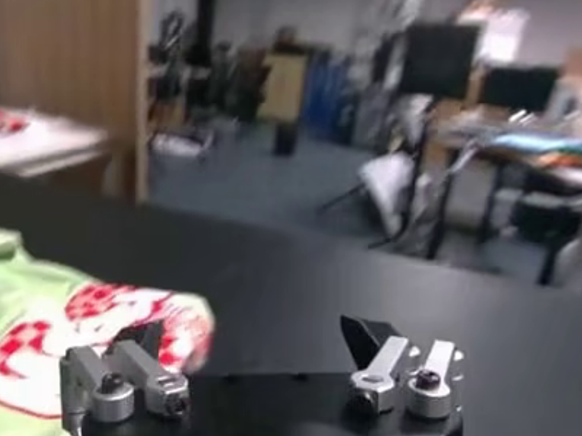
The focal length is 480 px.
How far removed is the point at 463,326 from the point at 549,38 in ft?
24.191

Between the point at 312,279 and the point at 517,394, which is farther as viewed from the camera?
the point at 312,279

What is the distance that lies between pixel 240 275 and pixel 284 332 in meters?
0.111

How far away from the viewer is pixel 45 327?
30.5cm

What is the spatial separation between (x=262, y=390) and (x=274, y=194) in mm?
3618

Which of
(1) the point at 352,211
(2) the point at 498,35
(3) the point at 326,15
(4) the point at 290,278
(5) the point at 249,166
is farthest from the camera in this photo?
(3) the point at 326,15

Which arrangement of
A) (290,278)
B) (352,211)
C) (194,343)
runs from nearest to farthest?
(194,343) → (290,278) → (352,211)

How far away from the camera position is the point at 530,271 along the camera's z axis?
2969 mm

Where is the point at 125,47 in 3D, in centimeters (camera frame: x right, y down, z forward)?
(-53.3, -55.2, 148.7)

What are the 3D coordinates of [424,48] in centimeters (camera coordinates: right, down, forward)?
(56.4, -72.7, 213.0)

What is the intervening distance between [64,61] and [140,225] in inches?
45.55

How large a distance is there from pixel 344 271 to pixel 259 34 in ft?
25.032

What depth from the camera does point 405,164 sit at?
3542 mm

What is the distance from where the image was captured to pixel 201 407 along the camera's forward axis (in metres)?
0.148

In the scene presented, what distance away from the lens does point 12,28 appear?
1.434 meters

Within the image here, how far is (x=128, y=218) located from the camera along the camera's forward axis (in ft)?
2.062

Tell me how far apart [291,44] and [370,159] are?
112.66 inches

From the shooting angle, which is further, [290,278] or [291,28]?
[291,28]

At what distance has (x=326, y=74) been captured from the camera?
7.583 metres

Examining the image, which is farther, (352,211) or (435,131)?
(352,211)

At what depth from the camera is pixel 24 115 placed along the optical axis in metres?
1.207

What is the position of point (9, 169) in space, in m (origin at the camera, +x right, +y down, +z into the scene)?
(-0.550, -0.095, 0.873)

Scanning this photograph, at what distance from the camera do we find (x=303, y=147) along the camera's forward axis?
19.351 feet
